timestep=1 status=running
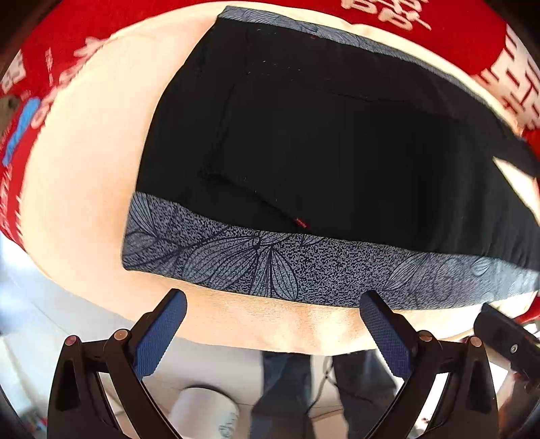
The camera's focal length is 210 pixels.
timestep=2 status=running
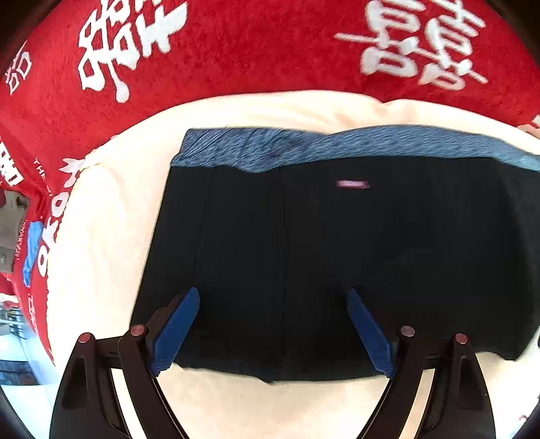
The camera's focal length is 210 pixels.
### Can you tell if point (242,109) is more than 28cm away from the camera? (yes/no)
no

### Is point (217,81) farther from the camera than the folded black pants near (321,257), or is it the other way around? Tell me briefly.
The farther one is point (217,81).

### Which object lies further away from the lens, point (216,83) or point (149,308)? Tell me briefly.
point (216,83)

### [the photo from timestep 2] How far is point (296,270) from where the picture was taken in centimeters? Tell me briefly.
About 12.3cm.

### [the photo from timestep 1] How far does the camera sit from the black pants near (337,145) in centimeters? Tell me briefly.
Depth: 19.4cm.

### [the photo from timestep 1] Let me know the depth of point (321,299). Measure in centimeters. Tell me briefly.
Close to 16.7cm.

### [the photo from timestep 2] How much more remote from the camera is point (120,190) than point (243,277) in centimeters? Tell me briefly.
by 8.8cm

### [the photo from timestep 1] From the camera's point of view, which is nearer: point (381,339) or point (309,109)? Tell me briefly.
Point (381,339).

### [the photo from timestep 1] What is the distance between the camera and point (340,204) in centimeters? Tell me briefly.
That's 18.8cm.

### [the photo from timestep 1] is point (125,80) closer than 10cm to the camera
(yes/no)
no

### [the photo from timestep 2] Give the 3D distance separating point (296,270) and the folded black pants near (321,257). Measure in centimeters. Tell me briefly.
Around 1.7cm, point to point.

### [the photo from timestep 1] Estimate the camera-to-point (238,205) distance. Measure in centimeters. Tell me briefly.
Depth: 19.0cm.

